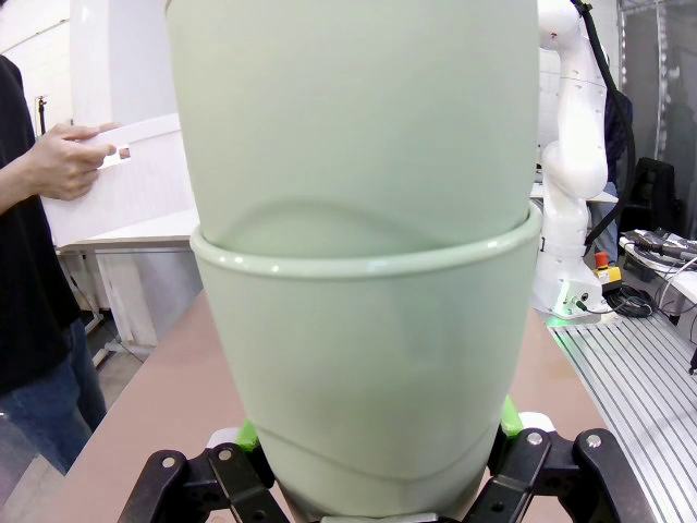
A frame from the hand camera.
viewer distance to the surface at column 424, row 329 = 2.5 inches
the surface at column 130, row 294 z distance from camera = 75.7 inches
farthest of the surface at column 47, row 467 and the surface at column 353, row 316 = the surface at column 47, row 467
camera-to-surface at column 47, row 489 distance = 42.6 inches
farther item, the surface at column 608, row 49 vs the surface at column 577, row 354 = the surface at column 608, row 49
